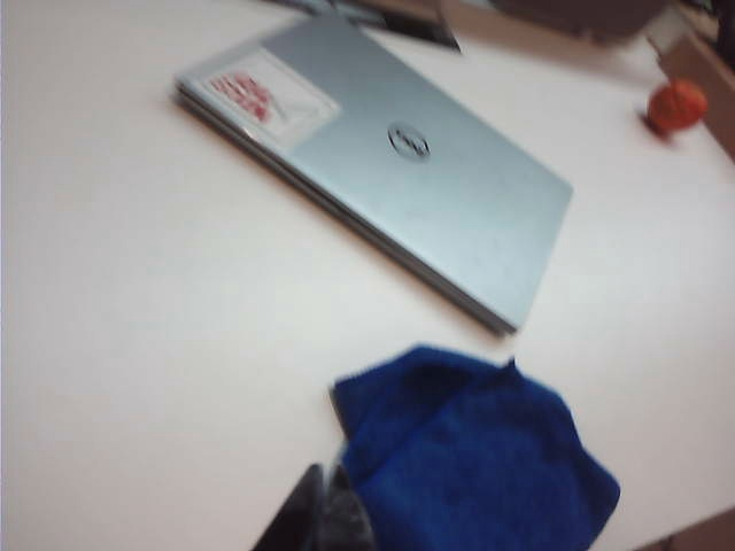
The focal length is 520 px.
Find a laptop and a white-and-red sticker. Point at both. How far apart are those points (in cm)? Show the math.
Laptop: pixel (391, 161), depth ≈ 43.8 cm
White-and-red sticker: pixel (265, 94), depth ≈ 41.9 cm
Gap in the image plane ≈ 11.2 cm
Depth gap = 43.8 - 41.9 = 1.9 cm
Total distance = sqrt(gap in the image plane^2 + depth gap^2) = sqrt(11.2^2 + 1.9^2) = 11.4 cm
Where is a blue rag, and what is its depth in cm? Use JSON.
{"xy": [473, 463], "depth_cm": 31.5}
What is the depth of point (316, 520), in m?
0.086
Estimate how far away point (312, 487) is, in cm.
8.8
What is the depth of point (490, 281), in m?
0.404
